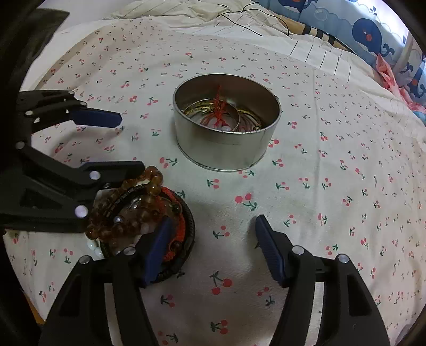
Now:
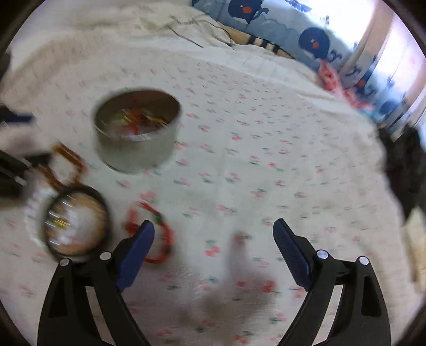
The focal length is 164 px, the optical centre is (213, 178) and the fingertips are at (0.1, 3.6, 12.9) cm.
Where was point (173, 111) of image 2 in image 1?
[267, 103]
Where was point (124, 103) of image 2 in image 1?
[206, 89]
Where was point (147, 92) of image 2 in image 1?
[230, 78]
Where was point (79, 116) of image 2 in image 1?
[146, 102]
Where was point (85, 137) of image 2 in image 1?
[159, 125]
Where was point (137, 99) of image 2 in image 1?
[220, 85]
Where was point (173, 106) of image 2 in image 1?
[268, 97]
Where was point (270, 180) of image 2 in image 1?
[357, 188]
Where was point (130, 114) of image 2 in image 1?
[213, 102]
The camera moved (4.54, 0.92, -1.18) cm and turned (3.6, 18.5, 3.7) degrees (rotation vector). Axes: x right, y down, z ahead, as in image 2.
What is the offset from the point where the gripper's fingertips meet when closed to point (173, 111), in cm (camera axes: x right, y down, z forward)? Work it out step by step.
Match in image 1: (267, 103)
Lens distortion: too large to triangulate
Depth ≈ 17.3 cm
Right of the camera ≈ -4.6 cm
Down from the camera ≈ -7.7 cm
Offset = (right, down, depth) − fingertips = (-4.6, -7.7, 17.3) − (0.1, 3.6, 12.9) = (-4.7, -11.3, 4.4) cm
Would closing now pinch that exact spot? no
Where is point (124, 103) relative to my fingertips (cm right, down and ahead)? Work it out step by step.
Match in image 1: (206, 89)
Lens distortion: too large to triangulate
Depth ≈ 16.9 cm
Right of the camera ≈ -11.2 cm
Down from the camera ≈ -9.5 cm
Offset = (right, down, depth) − fingertips = (-11.2, -9.5, 16.9) − (0.1, 3.6, 12.9) = (-11.3, -13.1, 4.0) cm
Would closing now pinch that exact spot? no
